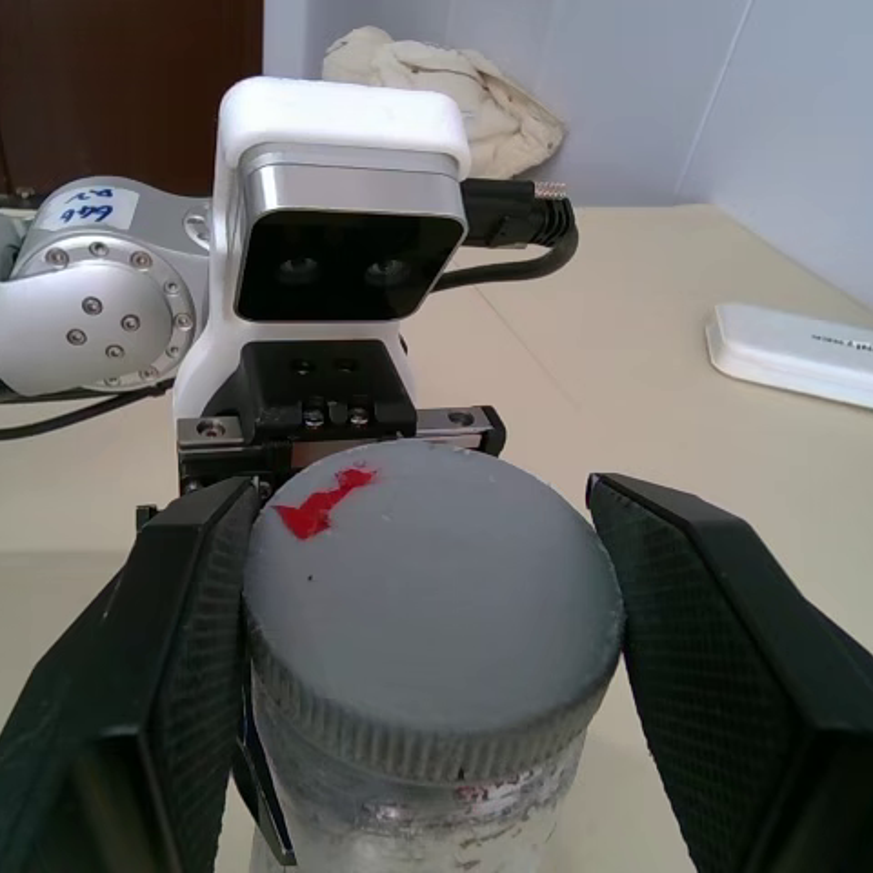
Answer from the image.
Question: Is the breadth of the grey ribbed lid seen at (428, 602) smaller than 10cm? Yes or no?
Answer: Yes.

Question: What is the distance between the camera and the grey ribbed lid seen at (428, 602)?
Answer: 86mm.

